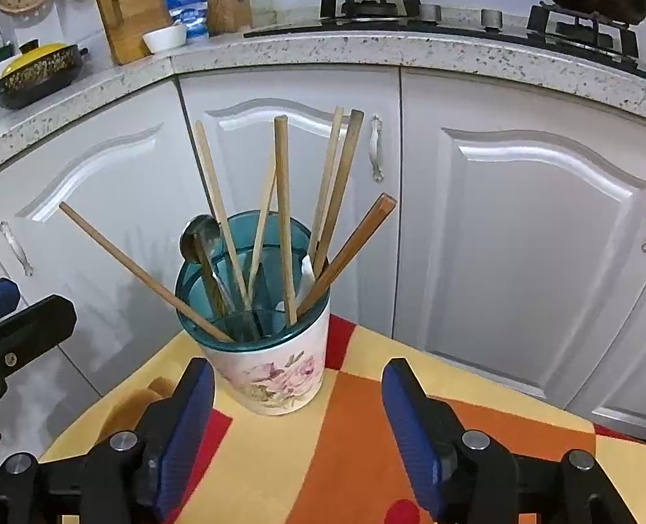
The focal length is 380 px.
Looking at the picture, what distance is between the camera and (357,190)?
2.068 feet

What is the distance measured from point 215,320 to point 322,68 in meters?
0.408

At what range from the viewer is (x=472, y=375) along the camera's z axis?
331mm

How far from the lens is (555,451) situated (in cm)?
25.4

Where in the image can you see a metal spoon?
(201, 241)

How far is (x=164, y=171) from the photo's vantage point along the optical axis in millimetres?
704

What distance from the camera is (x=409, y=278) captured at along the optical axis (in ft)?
2.274

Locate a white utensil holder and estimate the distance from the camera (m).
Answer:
[266,370], 0.257 m

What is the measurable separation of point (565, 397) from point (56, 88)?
1.376 m

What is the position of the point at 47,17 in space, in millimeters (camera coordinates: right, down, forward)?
(-791, -745, 706)

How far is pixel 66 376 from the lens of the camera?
22.86 inches

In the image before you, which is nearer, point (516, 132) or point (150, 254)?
point (516, 132)

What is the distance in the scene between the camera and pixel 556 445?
258mm

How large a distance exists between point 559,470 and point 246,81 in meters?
0.660

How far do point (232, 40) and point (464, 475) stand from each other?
74.6 centimetres

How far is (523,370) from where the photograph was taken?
68.1 cm

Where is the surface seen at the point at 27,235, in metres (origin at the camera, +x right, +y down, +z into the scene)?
(-0.472, -0.047, 0.466)

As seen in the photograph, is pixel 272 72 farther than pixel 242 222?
Yes

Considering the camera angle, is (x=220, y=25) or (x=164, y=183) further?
(x=220, y=25)
